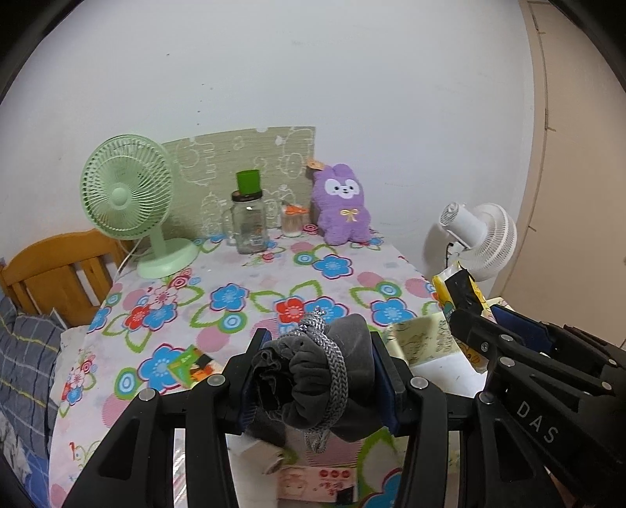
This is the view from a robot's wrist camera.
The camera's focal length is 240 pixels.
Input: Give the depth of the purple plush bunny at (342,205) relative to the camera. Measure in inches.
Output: Roughly 22.3 in.
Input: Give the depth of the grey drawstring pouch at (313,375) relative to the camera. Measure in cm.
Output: Around 7.4 cm.
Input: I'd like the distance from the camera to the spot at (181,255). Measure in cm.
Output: Maybe 50.9 cm.
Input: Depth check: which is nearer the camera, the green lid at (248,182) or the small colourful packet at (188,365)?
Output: The small colourful packet is closer.
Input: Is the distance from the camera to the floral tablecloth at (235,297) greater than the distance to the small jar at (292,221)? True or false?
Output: False.
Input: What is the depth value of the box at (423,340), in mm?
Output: The camera is 251 mm from the box at (423,340).
